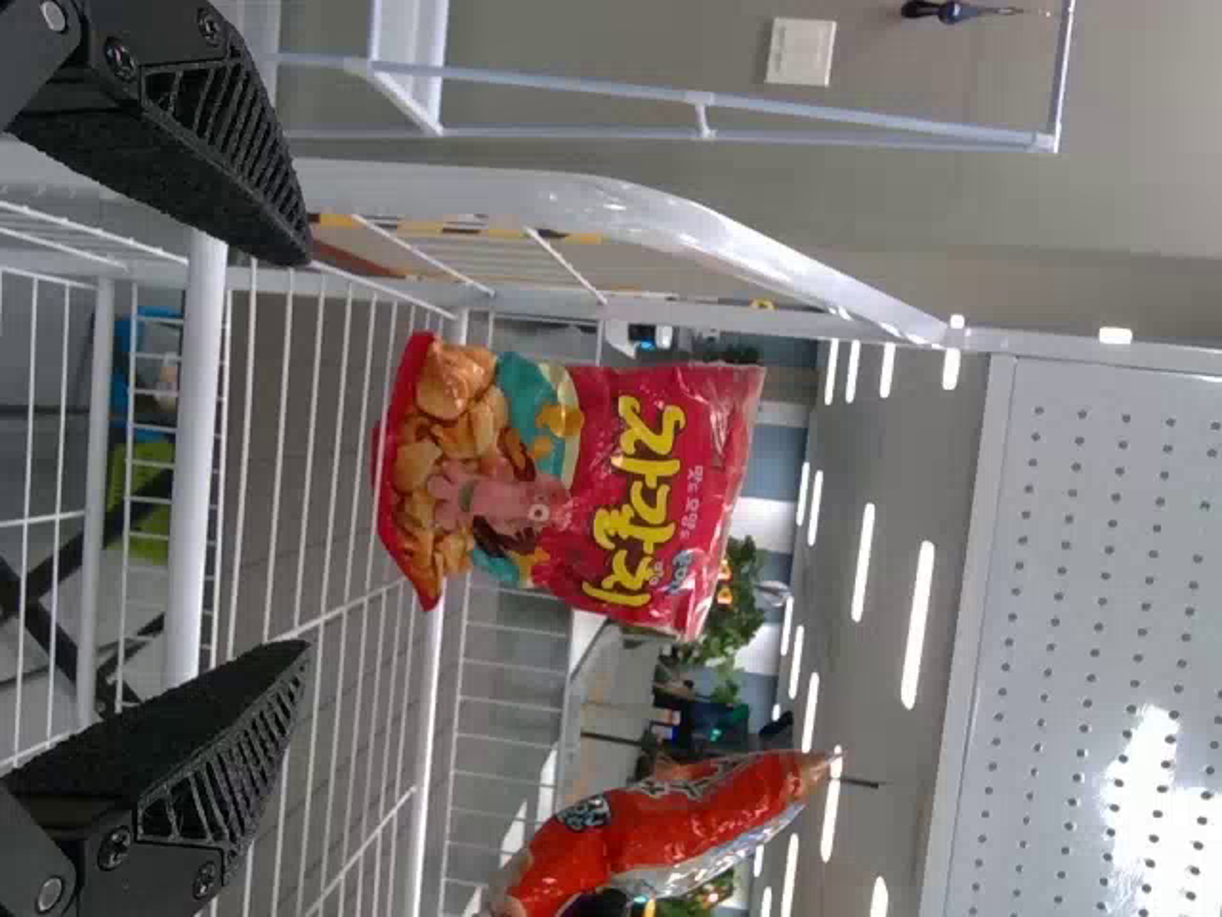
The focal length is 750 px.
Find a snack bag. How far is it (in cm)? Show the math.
Pixel: (583, 482)
Endpoints: (383, 464), (734, 503)
Span in the image = √((734 - 383)² + (503 - 464)²) = 353 px
Real span ≈ 20.8 cm
Depth = focal length × real span / span in the image = 750 × 20.8 / 353 = 44.2 cm
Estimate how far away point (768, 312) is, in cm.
47.5
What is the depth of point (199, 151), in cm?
12.0
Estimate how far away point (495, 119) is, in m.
1.519
